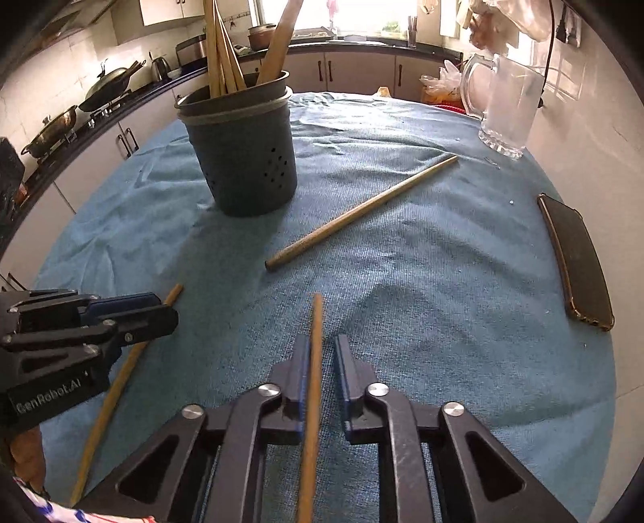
The distance from the camera to point (x=231, y=124) is 12cm.
Along the camera's viewing axis, point (x=318, y=255) is 16cm out.
From where the picture was taken, point (x=407, y=368) is about 12cm away.
For point (x=494, y=102) versus point (x=521, y=229), the deeper object is point (x=494, y=102).
From the lens, point (x=406, y=176) is about 21cm away.
Along the camera's viewing axis, point (x=316, y=184) is 21cm out.
